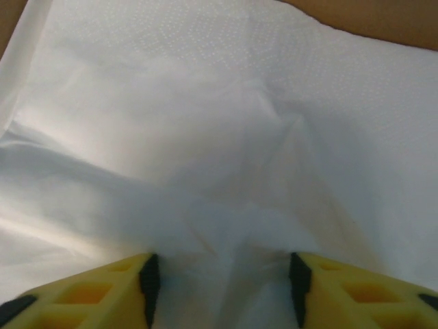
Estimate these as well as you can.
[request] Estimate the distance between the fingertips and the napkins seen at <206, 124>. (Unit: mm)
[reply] 49 millimeters
